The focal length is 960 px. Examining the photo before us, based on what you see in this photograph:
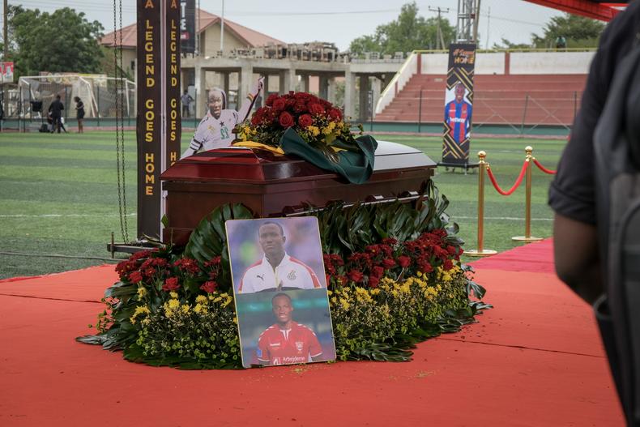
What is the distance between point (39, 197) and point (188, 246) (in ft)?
35.0

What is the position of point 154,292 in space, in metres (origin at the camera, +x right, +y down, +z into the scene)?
(-0.94, 0.45, 5.45)

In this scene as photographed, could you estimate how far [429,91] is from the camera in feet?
193

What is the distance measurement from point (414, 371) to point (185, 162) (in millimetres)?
1845

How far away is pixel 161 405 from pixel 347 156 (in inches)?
95.5

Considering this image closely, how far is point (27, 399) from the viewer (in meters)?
4.38

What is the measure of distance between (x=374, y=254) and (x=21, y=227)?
7171 millimetres

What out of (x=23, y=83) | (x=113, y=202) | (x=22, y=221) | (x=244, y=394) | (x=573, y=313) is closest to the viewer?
(x=244, y=394)

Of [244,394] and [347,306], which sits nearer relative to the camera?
[244,394]

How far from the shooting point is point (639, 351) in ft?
4.27

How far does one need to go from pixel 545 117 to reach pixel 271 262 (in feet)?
161

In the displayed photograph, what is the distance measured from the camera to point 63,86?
52156 millimetres

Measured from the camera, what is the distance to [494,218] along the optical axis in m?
13.8

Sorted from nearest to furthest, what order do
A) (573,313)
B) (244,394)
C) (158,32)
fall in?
(244,394), (573,313), (158,32)

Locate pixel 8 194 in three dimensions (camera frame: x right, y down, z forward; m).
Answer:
(-5.15, -0.31, 15.84)

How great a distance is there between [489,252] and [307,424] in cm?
664

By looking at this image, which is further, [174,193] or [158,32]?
[158,32]

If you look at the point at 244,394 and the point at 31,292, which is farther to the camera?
the point at 31,292

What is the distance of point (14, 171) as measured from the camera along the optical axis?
66.9ft

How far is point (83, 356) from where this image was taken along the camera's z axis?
5.34 meters

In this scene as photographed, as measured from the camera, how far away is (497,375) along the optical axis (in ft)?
16.6

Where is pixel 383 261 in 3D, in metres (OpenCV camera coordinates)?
(0.39, 0.30, 5.94)

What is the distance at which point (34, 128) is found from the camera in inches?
1725
